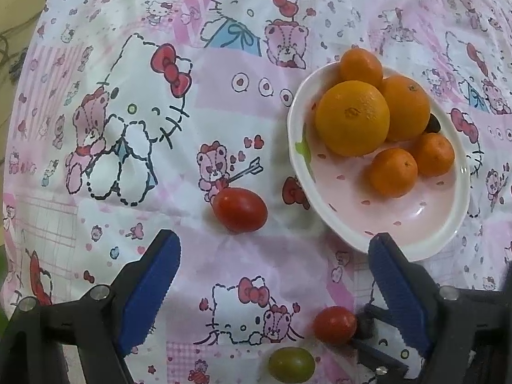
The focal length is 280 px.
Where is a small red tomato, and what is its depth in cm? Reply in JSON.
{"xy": [239, 208], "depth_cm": 18.5}
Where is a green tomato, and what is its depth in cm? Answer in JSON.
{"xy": [290, 363], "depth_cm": 15.5}
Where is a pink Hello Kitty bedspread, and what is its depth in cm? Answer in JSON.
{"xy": [191, 10], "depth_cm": 23.7}
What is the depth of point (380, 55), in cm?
29.2
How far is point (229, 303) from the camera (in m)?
0.18
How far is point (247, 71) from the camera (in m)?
0.23
